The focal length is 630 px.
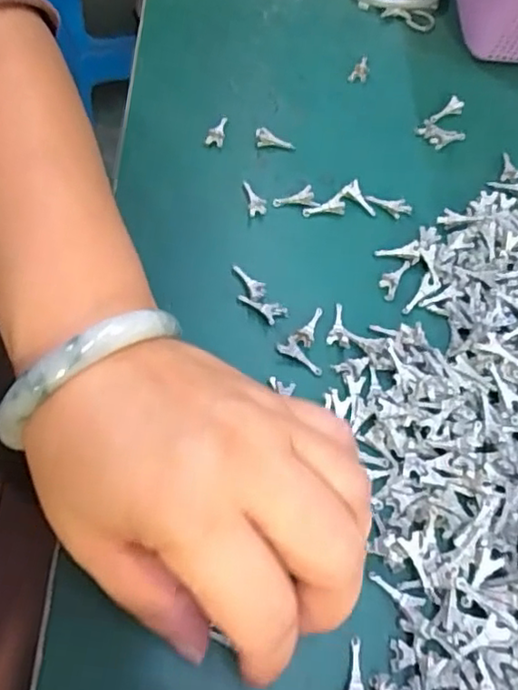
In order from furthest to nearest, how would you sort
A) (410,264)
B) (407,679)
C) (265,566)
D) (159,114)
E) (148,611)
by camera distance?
1. (159,114)
2. (410,264)
3. (407,679)
4. (148,611)
5. (265,566)

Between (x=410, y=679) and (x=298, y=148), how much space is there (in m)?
0.24

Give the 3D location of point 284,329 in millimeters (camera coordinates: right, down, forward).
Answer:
(11, -8, 282)

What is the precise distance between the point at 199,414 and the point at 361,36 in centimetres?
29.7

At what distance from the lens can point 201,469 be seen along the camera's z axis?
17.5cm

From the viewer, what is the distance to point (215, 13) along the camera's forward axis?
374mm

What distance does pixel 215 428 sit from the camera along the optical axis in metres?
0.18

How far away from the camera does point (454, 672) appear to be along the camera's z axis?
0.22 m

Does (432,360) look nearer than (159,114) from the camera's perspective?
Yes

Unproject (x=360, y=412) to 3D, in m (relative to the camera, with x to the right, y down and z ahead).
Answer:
(0.041, 0.026, 0.263)

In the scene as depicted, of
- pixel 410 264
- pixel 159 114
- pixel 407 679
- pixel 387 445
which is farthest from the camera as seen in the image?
pixel 159 114

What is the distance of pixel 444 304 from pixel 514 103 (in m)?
0.17

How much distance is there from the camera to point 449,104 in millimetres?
345

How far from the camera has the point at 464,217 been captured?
308 millimetres

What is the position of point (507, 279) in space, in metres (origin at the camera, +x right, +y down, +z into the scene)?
(0.115, -0.031, 0.292)

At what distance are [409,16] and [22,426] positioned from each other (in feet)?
1.13

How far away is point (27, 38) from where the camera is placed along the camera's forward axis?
0.24 metres

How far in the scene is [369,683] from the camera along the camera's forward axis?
22.5 cm

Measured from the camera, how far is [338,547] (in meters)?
0.18

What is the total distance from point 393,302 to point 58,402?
16.3 centimetres

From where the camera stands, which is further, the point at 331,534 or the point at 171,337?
the point at 171,337

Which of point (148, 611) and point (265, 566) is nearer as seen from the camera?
point (265, 566)

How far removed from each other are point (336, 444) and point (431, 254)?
13.5 centimetres
